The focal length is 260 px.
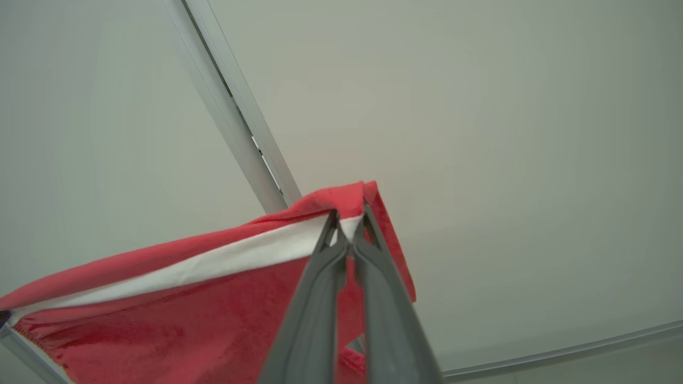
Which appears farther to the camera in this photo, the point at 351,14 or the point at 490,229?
the point at 490,229

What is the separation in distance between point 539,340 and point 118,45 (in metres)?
0.932

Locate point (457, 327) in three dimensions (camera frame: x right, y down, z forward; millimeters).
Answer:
(233, 276, 523)

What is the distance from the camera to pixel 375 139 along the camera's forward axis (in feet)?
1.327

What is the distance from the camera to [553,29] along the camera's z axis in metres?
0.330

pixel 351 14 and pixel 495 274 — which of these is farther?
pixel 495 274

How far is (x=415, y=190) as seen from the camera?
16.83 inches

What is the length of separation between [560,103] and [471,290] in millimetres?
342

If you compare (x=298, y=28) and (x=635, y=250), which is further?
(x=635, y=250)

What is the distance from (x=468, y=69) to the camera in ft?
1.173

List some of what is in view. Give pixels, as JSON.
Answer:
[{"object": "cloth", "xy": [176, 314]}]

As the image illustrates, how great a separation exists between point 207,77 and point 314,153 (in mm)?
202

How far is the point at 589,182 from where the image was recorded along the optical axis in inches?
15.63

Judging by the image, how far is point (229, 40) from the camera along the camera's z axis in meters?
0.374

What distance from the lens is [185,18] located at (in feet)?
1.221

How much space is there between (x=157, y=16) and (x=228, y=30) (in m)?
0.115

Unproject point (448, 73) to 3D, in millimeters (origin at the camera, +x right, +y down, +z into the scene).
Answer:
(149, -163, 362)

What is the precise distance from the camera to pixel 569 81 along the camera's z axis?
350mm
